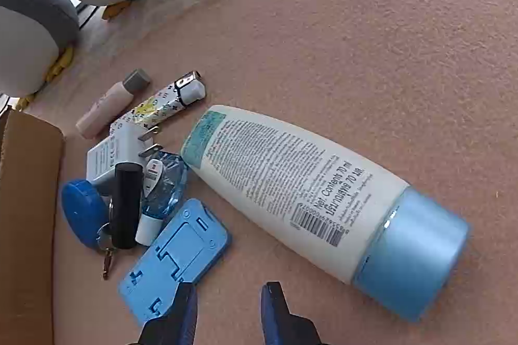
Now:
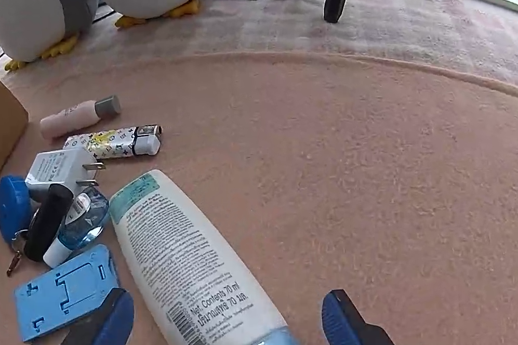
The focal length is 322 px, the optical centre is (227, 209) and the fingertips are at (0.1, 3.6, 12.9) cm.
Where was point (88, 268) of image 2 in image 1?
[187, 227]
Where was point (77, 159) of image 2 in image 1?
[129, 136]
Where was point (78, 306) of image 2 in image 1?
[190, 269]
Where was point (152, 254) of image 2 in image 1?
[250, 173]
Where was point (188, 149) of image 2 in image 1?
[234, 79]
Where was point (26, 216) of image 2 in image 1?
[102, 212]
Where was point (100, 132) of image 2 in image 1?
[140, 104]
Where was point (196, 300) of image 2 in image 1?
[315, 193]
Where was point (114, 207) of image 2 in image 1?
[189, 156]
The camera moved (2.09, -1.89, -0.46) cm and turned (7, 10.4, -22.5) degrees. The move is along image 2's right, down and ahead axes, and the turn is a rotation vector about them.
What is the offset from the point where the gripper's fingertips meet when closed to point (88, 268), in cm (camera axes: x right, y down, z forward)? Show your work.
In image 1: (187, 227)
Lens distortion: too large to triangulate
Estimated depth ~ 16.9 cm
Right of the camera ~ -7.9 cm
Down from the camera ~ 3.4 cm
From the fingertips = (right, down, depth) - fingertips = (-7.9, 3.4, 16.9) - (0.1, 3.6, 12.9) = (-8.0, -0.2, 4.0) cm
Is that point where the fingertips would close? no
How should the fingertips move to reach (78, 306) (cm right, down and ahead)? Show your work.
In image 1: (190, 269)
Lens distortion: too large to triangulate
Estimated depth ~ 15.9 cm
Right of the camera ~ -8.3 cm
Down from the camera ~ 5.4 cm
From the fingertips = (right, down, depth) - fingertips = (-8.3, 5.4, 15.9) - (0.1, 3.6, 12.9) = (-8.4, 1.8, 3.0) cm
Is that point where the fingertips would close? no
